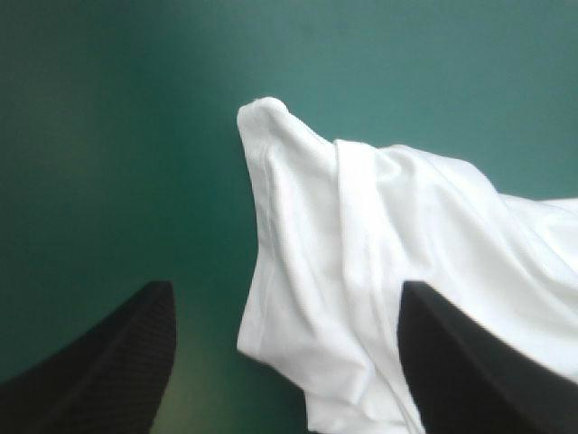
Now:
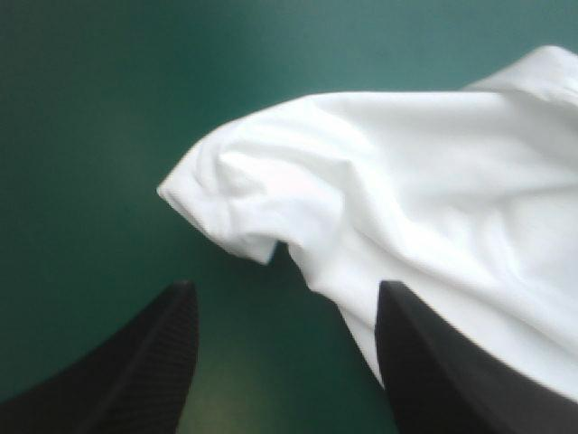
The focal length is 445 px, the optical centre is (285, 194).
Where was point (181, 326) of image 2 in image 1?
on the gripper
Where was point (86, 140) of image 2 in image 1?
[17, 107]
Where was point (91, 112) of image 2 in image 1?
[21, 79]
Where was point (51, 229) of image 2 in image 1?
out of view
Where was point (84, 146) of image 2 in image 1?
[16, 112]
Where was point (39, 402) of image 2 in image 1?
on the gripper
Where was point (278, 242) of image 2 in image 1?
moved
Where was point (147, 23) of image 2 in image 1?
out of view
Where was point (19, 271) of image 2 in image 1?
out of view
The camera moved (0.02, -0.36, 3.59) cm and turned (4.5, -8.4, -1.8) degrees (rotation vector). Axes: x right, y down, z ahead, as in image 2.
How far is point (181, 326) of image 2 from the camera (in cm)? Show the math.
In image 1: it moves with the camera, so can't triangulate
Estimated depth ≈ 10.3 cm
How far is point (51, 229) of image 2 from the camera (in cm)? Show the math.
In image 1: out of view, so can't triangulate
Estimated depth ≈ 32.0 cm
